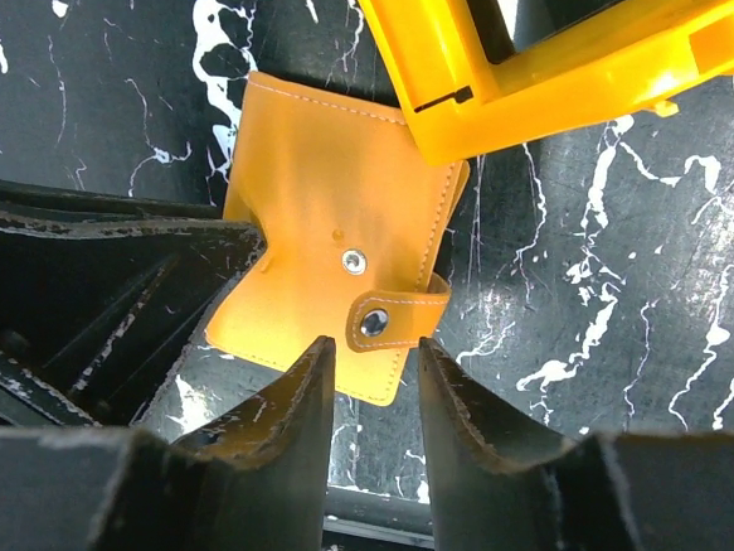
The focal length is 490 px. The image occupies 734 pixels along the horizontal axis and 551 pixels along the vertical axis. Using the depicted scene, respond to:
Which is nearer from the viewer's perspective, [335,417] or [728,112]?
[728,112]

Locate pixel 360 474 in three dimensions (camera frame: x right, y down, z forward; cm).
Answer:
(-0.3, 9.2, 22.5)

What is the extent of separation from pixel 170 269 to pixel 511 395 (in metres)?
0.134

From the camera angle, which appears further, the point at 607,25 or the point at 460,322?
the point at 460,322

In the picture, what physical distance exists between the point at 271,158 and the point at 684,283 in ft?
0.479

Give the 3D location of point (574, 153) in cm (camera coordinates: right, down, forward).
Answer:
(6.7, -3.9, 15.7)

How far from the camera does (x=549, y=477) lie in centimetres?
4.2

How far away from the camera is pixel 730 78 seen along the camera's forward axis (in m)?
0.140

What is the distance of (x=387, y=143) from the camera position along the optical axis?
0.508ft

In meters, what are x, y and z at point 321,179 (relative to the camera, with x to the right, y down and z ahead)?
(-0.015, -0.031, 0.164)

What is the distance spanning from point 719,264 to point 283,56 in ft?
0.526

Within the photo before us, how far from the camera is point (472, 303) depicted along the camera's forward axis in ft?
0.599

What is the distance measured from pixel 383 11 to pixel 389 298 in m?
0.080

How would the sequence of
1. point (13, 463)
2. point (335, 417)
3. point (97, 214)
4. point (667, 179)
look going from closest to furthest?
1. point (13, 463)
2. point (97, 214)
3. point (667, 179)
4. point (335, 417)

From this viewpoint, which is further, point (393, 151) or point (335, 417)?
point (335, 417)

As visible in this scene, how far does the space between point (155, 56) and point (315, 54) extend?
58 mm

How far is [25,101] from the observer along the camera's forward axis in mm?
192

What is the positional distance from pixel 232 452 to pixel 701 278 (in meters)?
0.163

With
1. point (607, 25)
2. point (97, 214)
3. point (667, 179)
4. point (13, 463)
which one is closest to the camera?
point (13, 463)

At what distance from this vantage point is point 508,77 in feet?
0.391

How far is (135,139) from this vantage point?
0.617 ft

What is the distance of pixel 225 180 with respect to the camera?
0.186 m

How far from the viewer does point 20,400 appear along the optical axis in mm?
110
